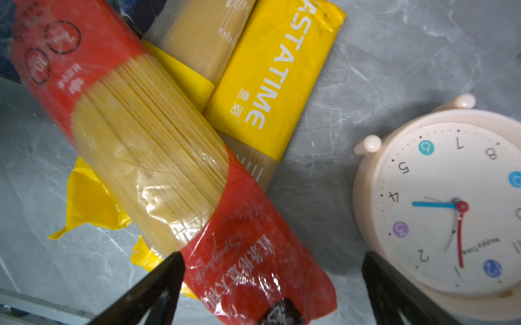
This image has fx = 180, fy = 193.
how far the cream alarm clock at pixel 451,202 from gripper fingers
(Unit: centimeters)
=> Distance is 13.0 centimeters.
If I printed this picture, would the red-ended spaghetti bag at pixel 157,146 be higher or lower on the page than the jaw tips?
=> In the picture, the red-ended spaghetti bag at pixel 157,146 appears higher than the jaw tips.
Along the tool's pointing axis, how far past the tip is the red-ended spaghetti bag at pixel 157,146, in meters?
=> About 0.045 meters.
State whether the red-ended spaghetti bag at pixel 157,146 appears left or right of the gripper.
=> Left, no doubt.
